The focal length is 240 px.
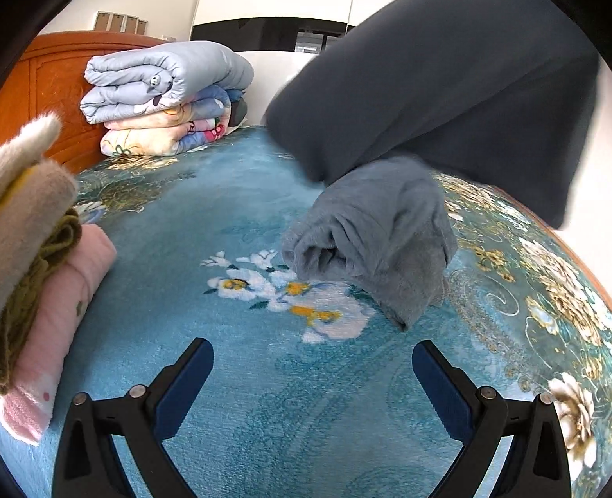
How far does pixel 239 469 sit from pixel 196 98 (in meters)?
0.92

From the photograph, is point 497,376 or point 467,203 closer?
point 497,376

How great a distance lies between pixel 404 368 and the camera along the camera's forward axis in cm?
17.2

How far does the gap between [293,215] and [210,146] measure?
61.7cm

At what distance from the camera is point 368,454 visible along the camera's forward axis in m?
0.11

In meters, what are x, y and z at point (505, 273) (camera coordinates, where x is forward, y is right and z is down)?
(0.320, 0.358, 0.035)

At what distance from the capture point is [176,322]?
18.7 centimetres

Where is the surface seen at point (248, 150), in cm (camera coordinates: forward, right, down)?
(74.6, -19.2, -33.2)

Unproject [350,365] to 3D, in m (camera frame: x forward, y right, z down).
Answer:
(0.174, 0.036, 0.092)

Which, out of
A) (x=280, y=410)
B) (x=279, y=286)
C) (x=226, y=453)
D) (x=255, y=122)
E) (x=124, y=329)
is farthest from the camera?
(x=255, y=122)

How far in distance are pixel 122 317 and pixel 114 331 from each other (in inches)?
0.74

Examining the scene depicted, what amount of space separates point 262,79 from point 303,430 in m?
1.71

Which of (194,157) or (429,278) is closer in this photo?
(429,278)

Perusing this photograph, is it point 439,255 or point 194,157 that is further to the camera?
point 194,157

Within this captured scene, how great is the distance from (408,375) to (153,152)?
0.87m

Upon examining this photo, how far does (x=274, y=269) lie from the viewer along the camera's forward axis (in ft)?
0.87

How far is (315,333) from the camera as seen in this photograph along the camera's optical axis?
19.9cm

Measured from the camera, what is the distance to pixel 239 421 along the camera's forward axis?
0.12m

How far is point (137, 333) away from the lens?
0.546 ft

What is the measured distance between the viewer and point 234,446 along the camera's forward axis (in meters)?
0.11

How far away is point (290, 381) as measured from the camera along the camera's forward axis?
15.8 cm

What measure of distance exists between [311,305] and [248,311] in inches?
2.37

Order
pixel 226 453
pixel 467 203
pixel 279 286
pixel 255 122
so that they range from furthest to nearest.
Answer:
pixel 255 122 → pixel 467 203 → pixel 279 286 → pixel 226 453
